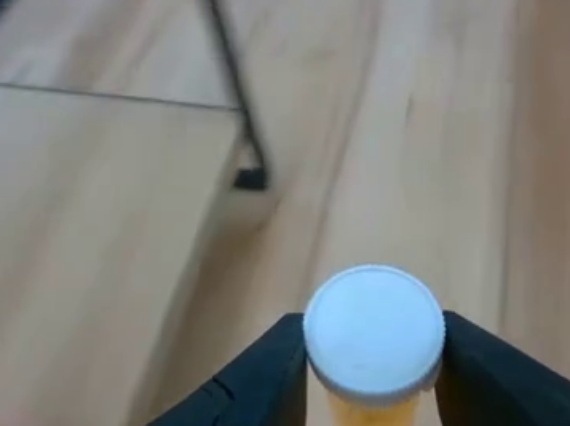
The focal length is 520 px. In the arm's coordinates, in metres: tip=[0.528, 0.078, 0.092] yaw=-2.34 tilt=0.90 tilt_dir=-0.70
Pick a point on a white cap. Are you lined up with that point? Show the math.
White cap: at (372, 313)
Spot straight below the gripper: (367, 337)
Offset right in the image ≈ 0.001 m
Offset up in the image ≈ -0.001 m
Image right, in the arm's axes = (cos(yaw), sin(yaw)) = (cos(-2.34), sin(-2.34)) = (-0.696, -0.718)
Image up, in the arm's axes = (-sin(yaw), cos(yaw)) = (0.718, -0.696)
Move = offset right × image right + offset up × image up = 0.001 × (-0.696, -0.718) + (-0.001) × (0.718, -0.696) = (-0.001, 0.000) m
Goal = tip + move = (0.528, 0.078) + (-0.001, 0.000) = (0.527, 0.078) m
Distance to move = √((-0.001)² + 0.000²) = 0.001 m
Lined up (within 0.02 m)? 0.001 < 0.02, so yes
